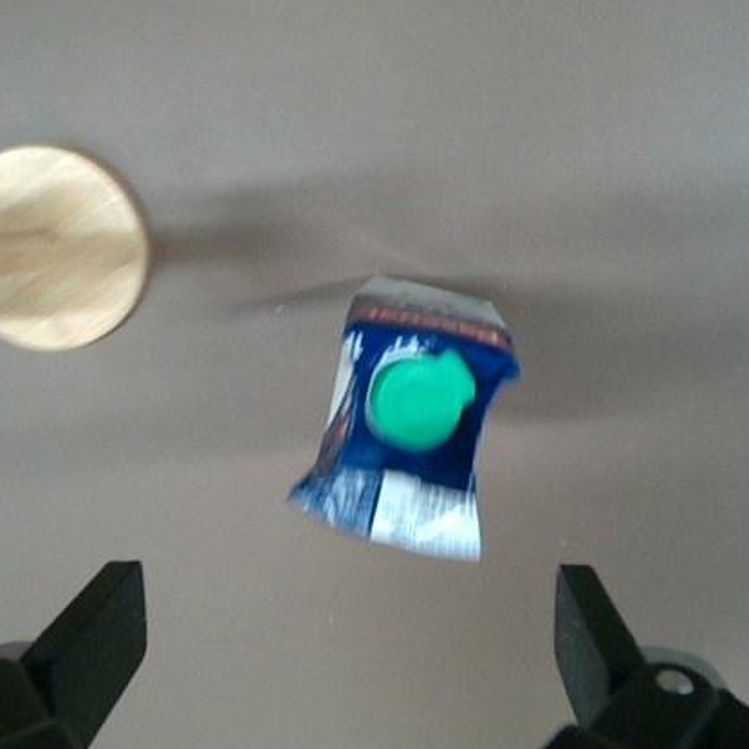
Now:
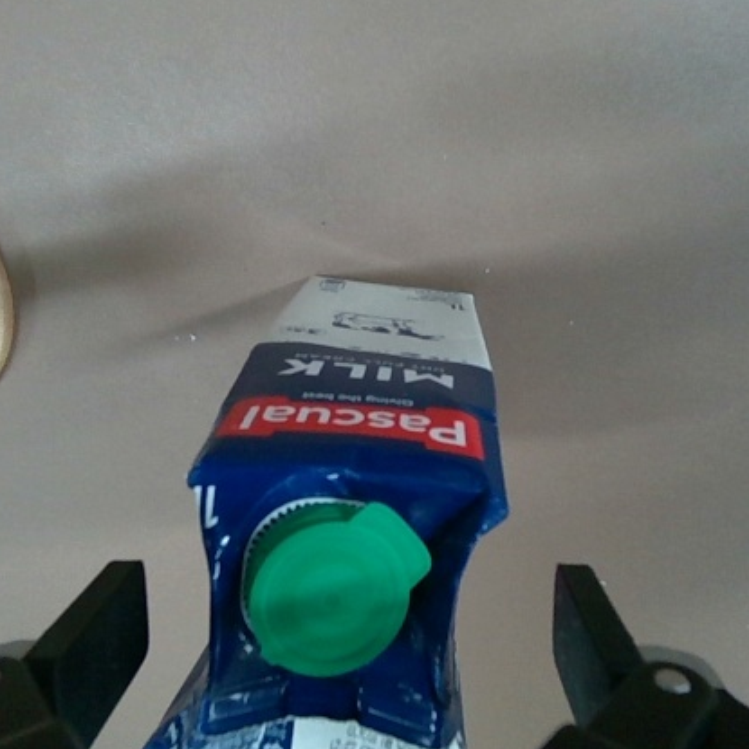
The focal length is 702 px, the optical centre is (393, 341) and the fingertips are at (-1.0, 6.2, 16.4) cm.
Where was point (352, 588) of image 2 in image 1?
[431, 397]
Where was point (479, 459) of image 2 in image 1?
[504, 350]
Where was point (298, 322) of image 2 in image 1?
[379, 290]
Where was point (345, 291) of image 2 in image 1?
[403, 284]
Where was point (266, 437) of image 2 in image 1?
[385, 321]
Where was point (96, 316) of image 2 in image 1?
[209, 283]
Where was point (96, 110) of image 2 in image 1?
[239, 135]
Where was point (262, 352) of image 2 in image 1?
[366, 295]
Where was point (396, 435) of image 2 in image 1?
[456, 335]
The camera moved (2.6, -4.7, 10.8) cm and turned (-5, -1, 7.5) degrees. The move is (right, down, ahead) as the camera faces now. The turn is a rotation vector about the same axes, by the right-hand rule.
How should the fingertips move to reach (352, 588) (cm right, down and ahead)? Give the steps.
Match in image 1: (431, 397)
Lens distortion: small
Without the rotation = (431, 397) rotated by (5, 1, -7.5) degrees = (446, 330)
Disparity in y = 330 - 588 = -258 px
Pixels from centre = 330 - 341 = -11 px
Depth = (focal length · move down - pixels from centre · move ahead) / disparity = (702 · (-4.7) - (-11) · 10.8) / (-258) = (-3299.4 - (-118.8)) / (-258) = -3180.6 / (-258) = 12.3 cm
Right of the camera = (x - centre x) · depth / focal length = (352 - 393) · 12.3 / 702 = -0.7 cm
Down from the camera = (y - centre y) · depth / focal length = (588 - 341) · 12.3 / 702 = 4.3 cm
Offset = (right, down, depth) - fingertips = (-0.7, 4.3, 12.3) - (-1.0, 6.2, 16.4) = (0.3, -1.9, -4.1) cm
If I closed now, would that point be between the fingertips? no
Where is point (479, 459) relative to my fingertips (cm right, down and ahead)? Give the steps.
Match in image 1: (504, 350)
Lens distortion: small
Without the rotation = (504, 350) rotated by (5, 1, -7.5) degrees = (513, 273)
Disparity in y = 273 - 459 = -186 px
Pixels from centre = 273 - 341 = -68 px
Depth = (focal length · move down - pixels from centre · move ahead) / disparity = (702 · (-4.7) - (-68) · 10.8) / (-186) = (-3299.4 - (-734.4)) / (-186) = -2565 / (-186) = 13.8 cm
Right of the camera = (x - centre x) · depth / focal length = (479 - 393) · 13.8 / 702 = 1.7 cm
Down from the camera = (y - centre y) · depth / focal length = (459 - 341) · 13.8 / 702 = 2.3 cm
Offset = (right, down, depth) - fingertips = (1.7, 2.3, 13.8) - (-1.0, 6.2, 16.4) = (2.7, -3.9, -2.6) cm
If I closed now, would that point be between the fingertips? no
